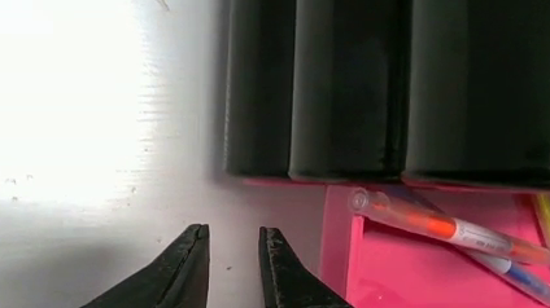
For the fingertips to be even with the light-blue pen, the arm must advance 3.3 cm.
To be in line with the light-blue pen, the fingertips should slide 12.4 cm to the right.
